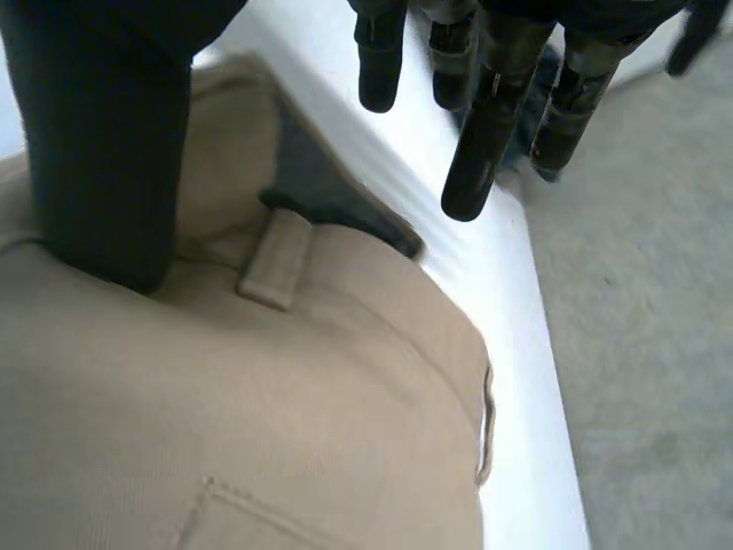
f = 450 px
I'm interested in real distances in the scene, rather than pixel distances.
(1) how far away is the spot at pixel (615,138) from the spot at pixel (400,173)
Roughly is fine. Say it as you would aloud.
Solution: fifty-four centimetres
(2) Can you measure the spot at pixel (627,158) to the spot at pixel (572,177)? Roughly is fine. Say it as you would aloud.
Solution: nine centimetres
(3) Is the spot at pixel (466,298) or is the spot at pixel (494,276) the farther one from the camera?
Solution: the spot at pixel (494,276)
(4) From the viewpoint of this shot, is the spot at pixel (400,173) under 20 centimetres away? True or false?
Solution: false
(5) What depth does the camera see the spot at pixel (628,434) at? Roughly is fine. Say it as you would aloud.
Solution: fifty-seven centimetres
